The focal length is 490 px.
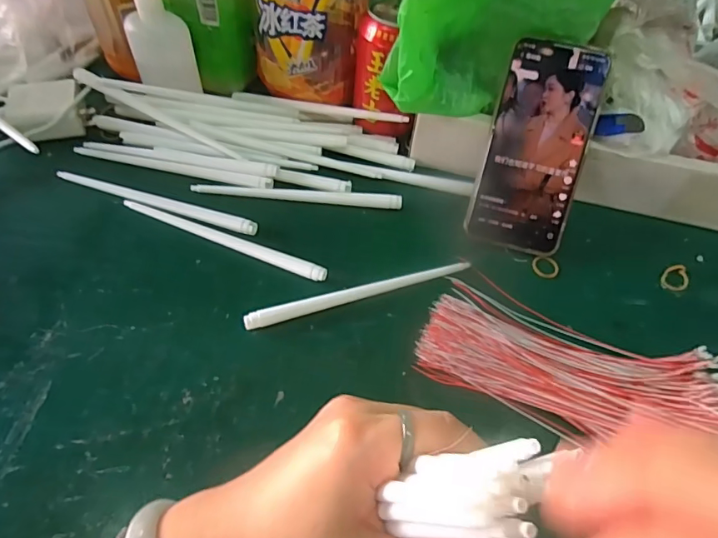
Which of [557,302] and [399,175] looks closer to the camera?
[557,302]

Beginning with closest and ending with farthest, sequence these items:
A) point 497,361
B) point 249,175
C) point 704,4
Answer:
point 497,361 < point 249,175 < point 704,4

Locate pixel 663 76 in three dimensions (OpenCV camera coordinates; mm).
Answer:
(249, -158, 400)

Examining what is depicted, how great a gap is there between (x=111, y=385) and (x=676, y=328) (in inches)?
16.41

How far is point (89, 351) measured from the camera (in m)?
0.337

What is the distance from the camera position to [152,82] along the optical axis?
467mm

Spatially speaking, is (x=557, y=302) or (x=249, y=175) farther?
(x=249, y=175)

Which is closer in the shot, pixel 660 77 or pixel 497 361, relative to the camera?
pixel 497 361

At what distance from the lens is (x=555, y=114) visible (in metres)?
0.387

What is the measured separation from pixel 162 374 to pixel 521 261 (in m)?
0.288

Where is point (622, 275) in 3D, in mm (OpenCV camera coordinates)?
(221, 5, 409)

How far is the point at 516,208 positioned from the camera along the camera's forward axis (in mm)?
401

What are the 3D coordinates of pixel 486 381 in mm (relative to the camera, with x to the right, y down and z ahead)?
(87, 77, 335)

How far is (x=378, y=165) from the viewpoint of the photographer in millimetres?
453

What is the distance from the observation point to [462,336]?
0.339 meters

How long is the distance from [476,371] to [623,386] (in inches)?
3.90

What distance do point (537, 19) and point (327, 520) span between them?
375 mm

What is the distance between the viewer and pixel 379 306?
0.375m

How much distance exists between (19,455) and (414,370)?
0.253 meters

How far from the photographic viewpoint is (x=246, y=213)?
40.4 cm

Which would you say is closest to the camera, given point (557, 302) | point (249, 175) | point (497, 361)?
point (497, 361)

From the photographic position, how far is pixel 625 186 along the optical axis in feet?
1.372

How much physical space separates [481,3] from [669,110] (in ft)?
0.566
